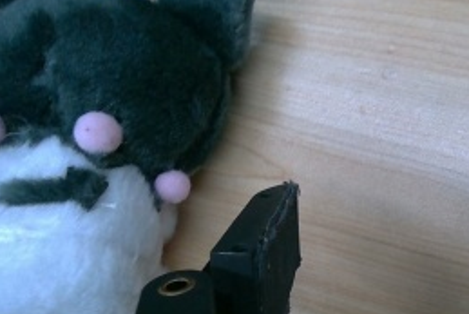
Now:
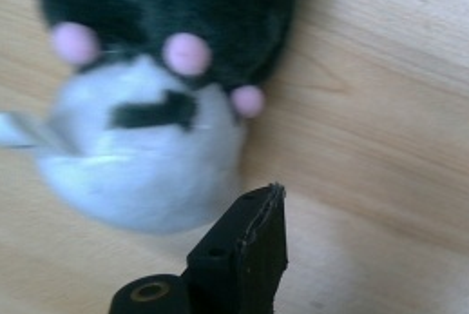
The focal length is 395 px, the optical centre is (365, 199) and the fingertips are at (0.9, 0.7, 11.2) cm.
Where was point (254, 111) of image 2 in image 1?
[179, 196]
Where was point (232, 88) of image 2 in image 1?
[155, 173]
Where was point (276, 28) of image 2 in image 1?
[202, 113]
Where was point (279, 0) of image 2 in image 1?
[205, 88]
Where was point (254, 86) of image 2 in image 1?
[180, 171]
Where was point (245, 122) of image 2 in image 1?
[171, 211]
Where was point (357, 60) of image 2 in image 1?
[295, 147]
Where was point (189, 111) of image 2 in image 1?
[93, 189]
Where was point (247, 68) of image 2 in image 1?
[170, 150]
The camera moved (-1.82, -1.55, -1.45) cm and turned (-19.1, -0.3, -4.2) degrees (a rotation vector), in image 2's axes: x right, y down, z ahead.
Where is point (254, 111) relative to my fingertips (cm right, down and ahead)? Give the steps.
Match in image 1: (179, 196)
Lens distortion: small
Without the rotation = (179, 196) rotated by (19.1, 0.3, 4.2) degrees = (175, 44)
Parallax in x = 175 − 254 = -79 px
Pixels from centre = 175 − 365 = -190 px
Depth = (focal length × move right − pixels from centre × move ahead) / parallax = (395 × (-1.82) − (-190) × (-1.45)) / (-79) = (-718.9 − 275.5) / (-79) = -994.4 / (-79) = 12.6 cm
Right of the camera = (x − centre x) × depth / focal length = (254 − 365) × 12.6 / 395 = -3.5 cm
Down from the camera = (y − centre y) × depth / focal length = (111 − 199) × 12.6 / 395 = -2.8 cm
From the fingertips = (right, down, depth) − fingertips = (-3.5, -2.8, 12.6) − (0.9, 0.7, 11.2) = (-4.4, -3.5, 1.4) cm
If I closed now, would that point be between the fingertips? no
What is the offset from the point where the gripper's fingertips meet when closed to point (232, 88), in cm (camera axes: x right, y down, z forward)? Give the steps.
Match in image 1: (155, 173)
Lens distortion: small
Without the rotation = (155, 173) rotated by (19.1, 0.3, 4.2) degrees = (147, 15)
Parallax in x = 147 − 232 = -85 px
Pixels from centre = 147 − 365 = -218 px
Depth = (focal length × move right − pixels from centre × move ahead) / parallax = (395 × (-1.82) − (-218) × (-1.45)) / (-85) = (-718.9 − 316.1) / (-85) = -1035 / (-85) = 12.2 cm
Right of the camera = (x − centre x) × depth / focal length = (232 − 365) × 12.2 / 395 = -4.1 cm
Down from the camera = (y − centre y) × depth / focal length = (88 − 199) × 12.2 / 395 = -3.4 cm
From the fingertips = (right, down, depth) − fingertips = (-4.1, -3.4, 12.2) − (0.9, 0.7, 11.2) = (-5.0, -4.1, 1.0) cm
If I closed now, would that point be between the fingertips? no
